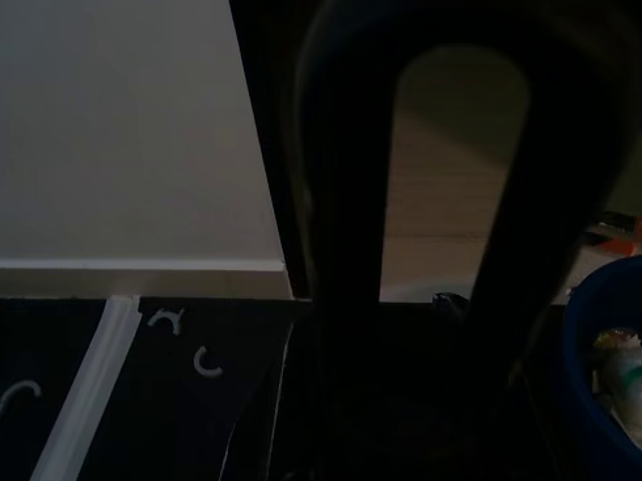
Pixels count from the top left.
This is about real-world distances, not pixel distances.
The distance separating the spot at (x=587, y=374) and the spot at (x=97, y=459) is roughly 68.8 centimeters.
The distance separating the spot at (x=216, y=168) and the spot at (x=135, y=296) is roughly 34.8 centimeters.
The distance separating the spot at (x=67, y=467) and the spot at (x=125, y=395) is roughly 12.1 centimeters.
